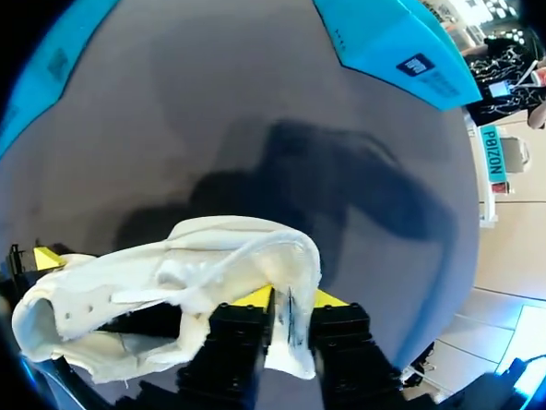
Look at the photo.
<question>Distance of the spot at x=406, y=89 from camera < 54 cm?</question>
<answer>Yes</answer>
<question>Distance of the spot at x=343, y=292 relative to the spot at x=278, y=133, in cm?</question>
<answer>~19.3 cm</answer>
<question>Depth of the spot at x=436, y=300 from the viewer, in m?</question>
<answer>~0.287 m</answer>
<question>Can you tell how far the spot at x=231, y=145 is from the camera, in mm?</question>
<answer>~173 mm</answer>
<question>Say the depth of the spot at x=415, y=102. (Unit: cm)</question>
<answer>~27.4 cm</answer>
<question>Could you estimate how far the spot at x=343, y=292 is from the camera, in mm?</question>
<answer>~204 mm</answer>
